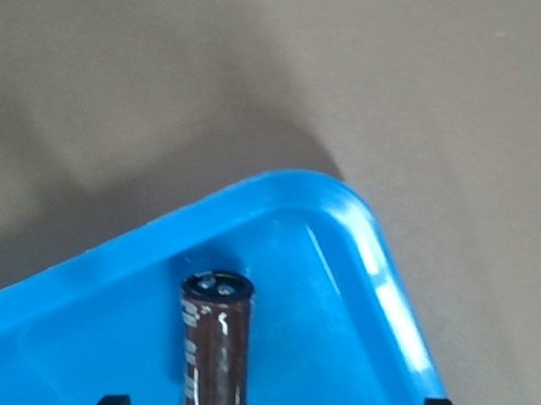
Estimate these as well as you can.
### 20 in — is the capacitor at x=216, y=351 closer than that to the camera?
yes

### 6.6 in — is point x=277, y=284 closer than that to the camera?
no

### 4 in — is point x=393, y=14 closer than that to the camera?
no

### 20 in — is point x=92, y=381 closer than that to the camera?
yes

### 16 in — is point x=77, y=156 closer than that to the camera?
yes

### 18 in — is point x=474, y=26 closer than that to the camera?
yes

